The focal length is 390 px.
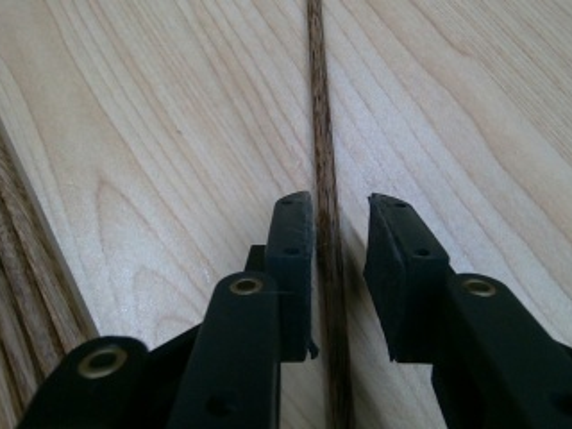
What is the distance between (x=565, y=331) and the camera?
0.336ft

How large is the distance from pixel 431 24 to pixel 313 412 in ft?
0.447

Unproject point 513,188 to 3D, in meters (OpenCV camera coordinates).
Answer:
(0.071, -0.008, 0.117)

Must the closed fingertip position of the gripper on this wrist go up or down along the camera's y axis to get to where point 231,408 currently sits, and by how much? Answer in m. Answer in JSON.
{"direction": "down", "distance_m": 0.017}

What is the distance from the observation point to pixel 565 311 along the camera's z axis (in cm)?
10.4

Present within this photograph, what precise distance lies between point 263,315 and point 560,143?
0.118m

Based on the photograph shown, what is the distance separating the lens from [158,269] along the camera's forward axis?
112 millimetres

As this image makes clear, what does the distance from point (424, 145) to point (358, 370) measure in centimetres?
7.2

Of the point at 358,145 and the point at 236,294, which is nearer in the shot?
the point at 236,294

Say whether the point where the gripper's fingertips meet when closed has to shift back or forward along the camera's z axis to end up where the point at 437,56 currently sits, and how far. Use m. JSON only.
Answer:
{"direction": "forward", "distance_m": 0.023}

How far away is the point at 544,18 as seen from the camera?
0.140 m

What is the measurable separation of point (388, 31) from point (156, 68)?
8.4 cm

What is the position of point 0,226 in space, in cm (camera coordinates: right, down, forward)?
(-8.1, 0.3, 11.5)

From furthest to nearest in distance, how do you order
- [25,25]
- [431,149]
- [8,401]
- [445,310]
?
[25,25]
[431,149]
[8,401]
[445,310]

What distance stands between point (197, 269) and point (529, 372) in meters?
0.085

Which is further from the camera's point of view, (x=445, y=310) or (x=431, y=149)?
(x=431, y=149)

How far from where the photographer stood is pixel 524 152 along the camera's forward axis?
4.78 inches

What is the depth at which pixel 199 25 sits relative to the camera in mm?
142

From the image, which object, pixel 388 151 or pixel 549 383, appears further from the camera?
pixel 388 151

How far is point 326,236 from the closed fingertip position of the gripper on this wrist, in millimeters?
4

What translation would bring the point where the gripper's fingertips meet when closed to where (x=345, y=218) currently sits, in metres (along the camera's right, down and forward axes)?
(0.003, -0.005, 0.004)

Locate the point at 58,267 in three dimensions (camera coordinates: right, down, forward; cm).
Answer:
(-6.3, 1.5, 11.2)

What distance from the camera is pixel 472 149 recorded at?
0.401 ft

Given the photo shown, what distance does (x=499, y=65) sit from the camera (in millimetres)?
133

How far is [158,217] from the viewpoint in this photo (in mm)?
117

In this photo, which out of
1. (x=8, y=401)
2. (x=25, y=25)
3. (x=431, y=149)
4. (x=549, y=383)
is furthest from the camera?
(x=25, y=25)

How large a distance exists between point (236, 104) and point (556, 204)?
10.7cm
